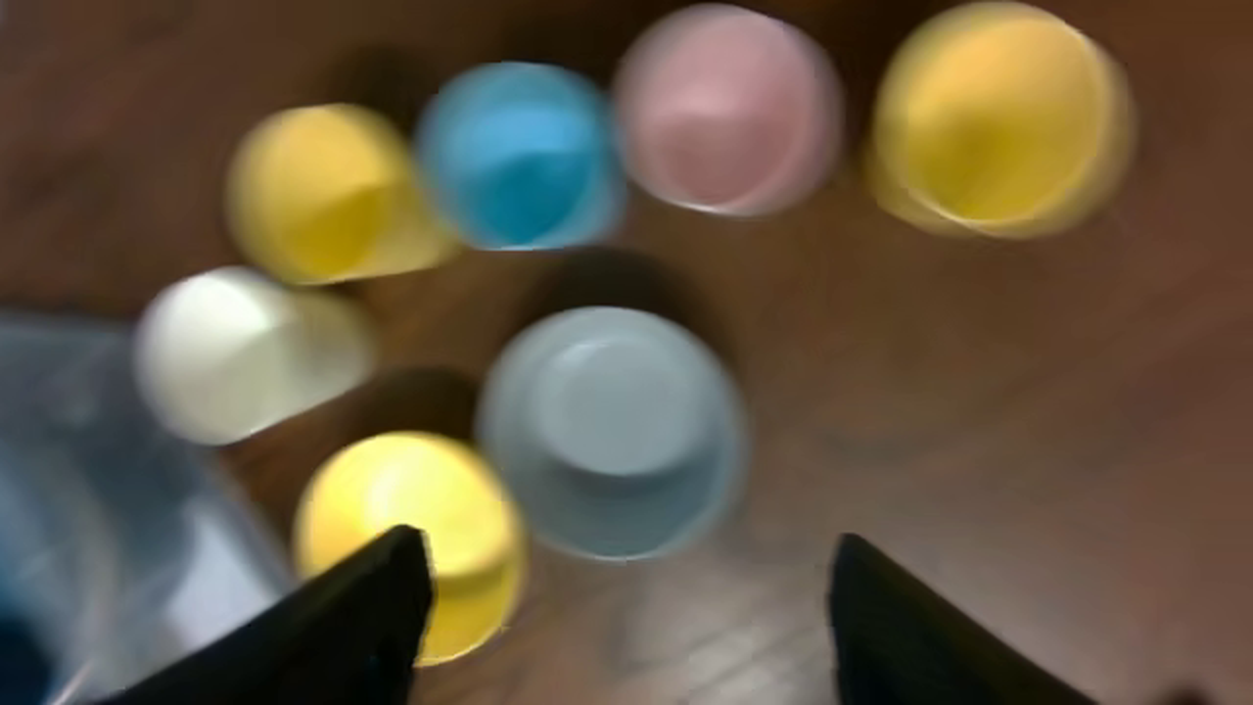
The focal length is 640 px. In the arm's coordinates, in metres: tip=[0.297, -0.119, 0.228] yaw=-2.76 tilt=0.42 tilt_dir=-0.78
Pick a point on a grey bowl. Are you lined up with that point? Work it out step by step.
Grey bowl: pixel (611, 431)
Going straight down, the gripper lands at: (703, 398)
Offset right in the picture ≈ -0.049 m
Offset up in the picture ≈ -0.019 m
Picture right, in the arm's axes = (cos(yaw), sin(yaw)) = (cos(-2.76), sin(-2.76)) = (-0.928, -0.372)
Picture up, in the arm's axes = (-sin(yaw), cos(yaw)) = (0.372, -0.928)
Move = offset right × picture right + offset up × picture up = -0.049 × (-0.928, -0.372) + (-0.019) × (0.372, -0.928) = (0.038, 0.036) m
Target = tip + move = (0.297, -0.119) + (0.038, 0.036) = (0.335, -0.083) m
Length of the move = √(0.038² + 0.036²) = 0.052 m
Lined up (within 0.02 m)? 0.052 ≥ 0.02, so no
